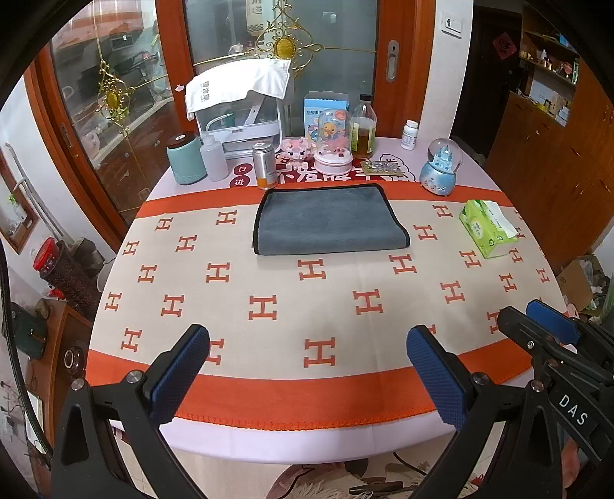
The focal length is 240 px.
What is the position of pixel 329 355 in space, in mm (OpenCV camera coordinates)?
(35, 142, 332)

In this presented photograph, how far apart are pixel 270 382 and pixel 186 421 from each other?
15.3 cm

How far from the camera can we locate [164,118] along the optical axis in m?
0.732

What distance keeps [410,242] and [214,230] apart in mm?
408

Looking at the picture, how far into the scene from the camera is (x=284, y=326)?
1.186 feet

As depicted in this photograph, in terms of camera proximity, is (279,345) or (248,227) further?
(248,227)

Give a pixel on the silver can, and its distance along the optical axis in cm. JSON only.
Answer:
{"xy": [265, 165], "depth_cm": 51.4}

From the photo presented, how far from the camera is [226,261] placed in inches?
17.25

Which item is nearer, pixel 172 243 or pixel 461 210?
pixel 172 243

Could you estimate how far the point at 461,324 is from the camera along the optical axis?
0.344 metres

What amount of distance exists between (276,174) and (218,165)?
17.2cm

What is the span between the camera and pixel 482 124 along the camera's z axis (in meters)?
2.025

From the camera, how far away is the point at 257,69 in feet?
1.506

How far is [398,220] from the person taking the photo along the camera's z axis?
493 mm

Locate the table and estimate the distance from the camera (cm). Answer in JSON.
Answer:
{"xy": [345, 433], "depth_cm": 26.1}

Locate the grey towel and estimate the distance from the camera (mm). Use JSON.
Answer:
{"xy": [330, 220], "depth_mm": 479}

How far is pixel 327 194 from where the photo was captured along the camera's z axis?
53.0 cm

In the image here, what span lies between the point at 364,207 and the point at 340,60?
54.1cm

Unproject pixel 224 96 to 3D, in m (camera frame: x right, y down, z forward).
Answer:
(-0.211, -0.425, 0.481)

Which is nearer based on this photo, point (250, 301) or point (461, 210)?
point (250, 301)
